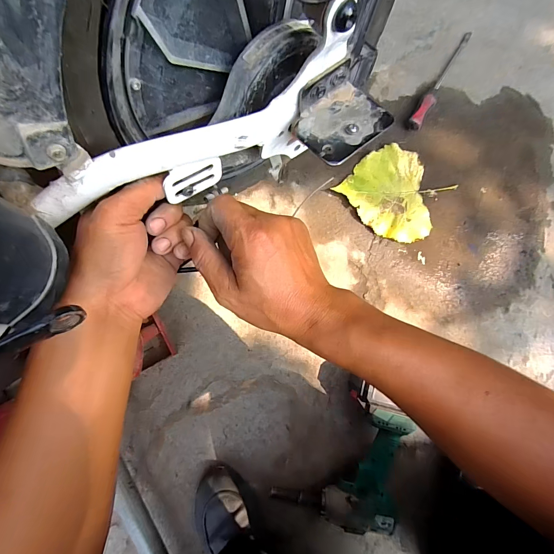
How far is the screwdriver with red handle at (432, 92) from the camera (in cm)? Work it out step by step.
Edges: (472, 32), (409, 128)
Actual span ≈ 24.1 cm
Apparent span = √((472 − 409)² + (128 − 32)²) = 115 px
Focal length ≈ 310 px
Depth = focal length × actual span / apparent span = 310 × 24.1 / 115 = 65.0 cm
